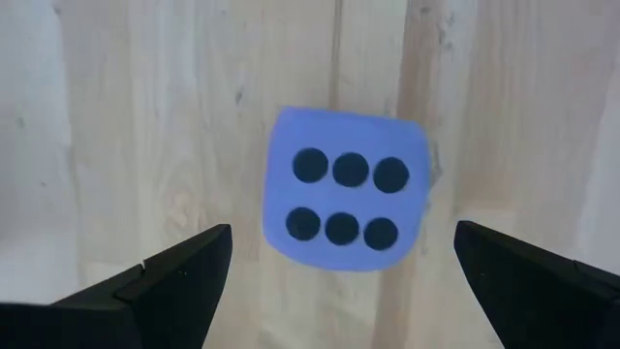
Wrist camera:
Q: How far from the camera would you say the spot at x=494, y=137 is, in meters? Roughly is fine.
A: 0.21 m
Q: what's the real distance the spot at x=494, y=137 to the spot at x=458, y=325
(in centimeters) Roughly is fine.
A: 14 cm
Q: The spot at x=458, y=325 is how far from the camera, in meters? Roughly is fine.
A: 0.24 m
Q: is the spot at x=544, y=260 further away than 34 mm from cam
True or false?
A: True
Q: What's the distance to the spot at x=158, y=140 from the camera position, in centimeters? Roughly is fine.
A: 22 cm
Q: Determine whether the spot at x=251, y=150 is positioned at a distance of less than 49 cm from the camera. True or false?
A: True
